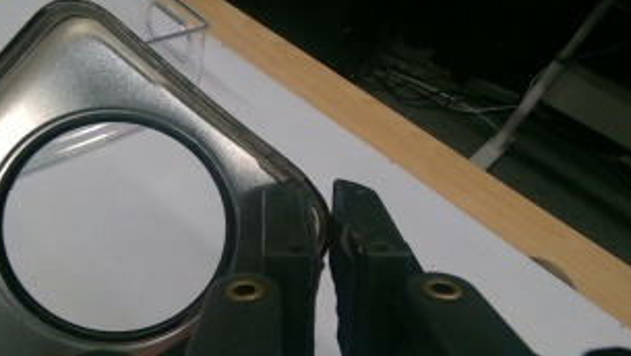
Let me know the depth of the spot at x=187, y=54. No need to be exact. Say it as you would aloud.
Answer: Three hundred twenty-eight millimetres.
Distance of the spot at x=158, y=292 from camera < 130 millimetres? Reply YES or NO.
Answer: NO.
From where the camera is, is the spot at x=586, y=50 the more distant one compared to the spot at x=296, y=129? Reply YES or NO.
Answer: YES.
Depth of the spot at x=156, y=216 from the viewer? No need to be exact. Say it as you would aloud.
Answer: Two hundred seventy-six millimetres.
